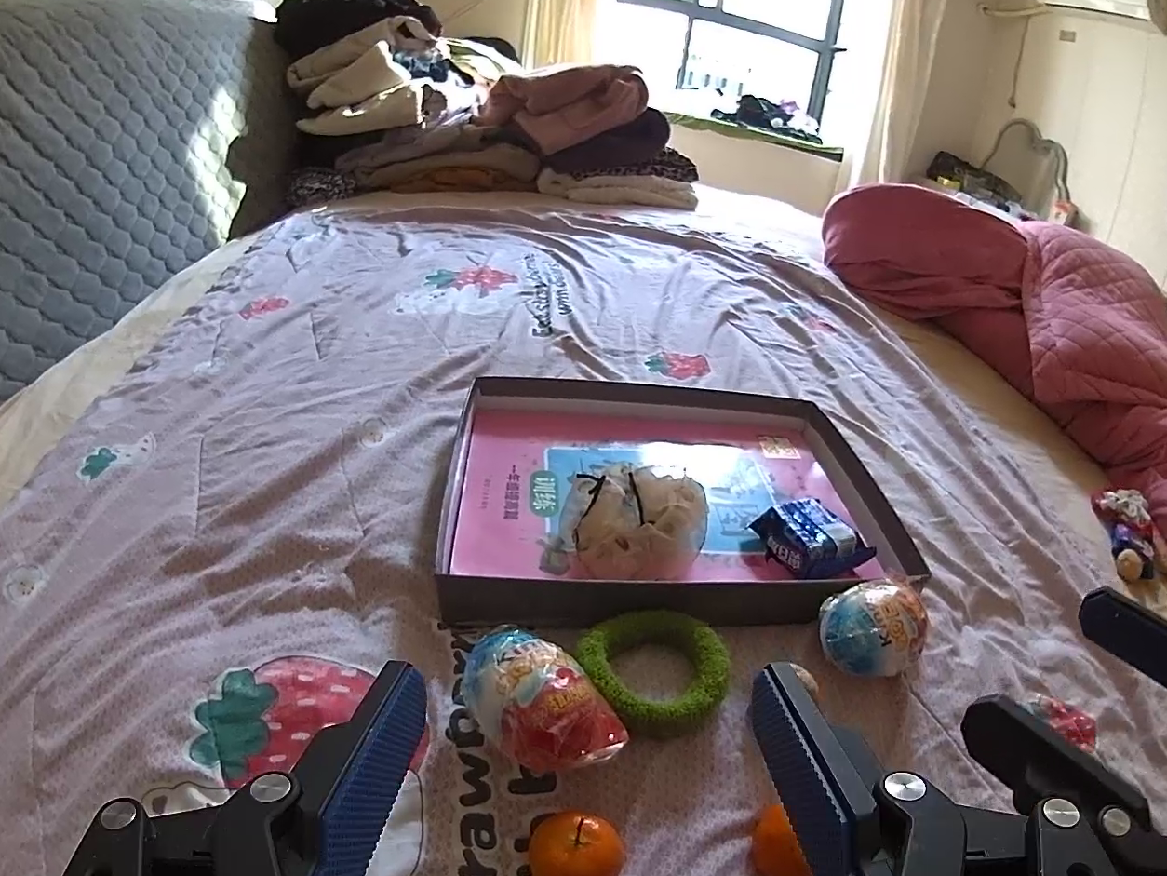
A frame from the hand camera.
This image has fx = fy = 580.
What's the wrapped egg at pixel [547, 705]'s width (inches)? Round it.
=> 2 in or so.
What's the z-distance of the box at pixel [678, 603] from the camera (inches)? Round it.
=> The box at pixel [678, 603] sits about 12 in away.
What's the distance between the bed at pixel [137, 460] and the wrapped egg at pixel [547, 705] (inches)? Round it.
=> About 15 in apart.
which one is more distant the wrapped egg at pixel [547, 705] or the bed at pixel [137, 460]
=> That would be the bed.
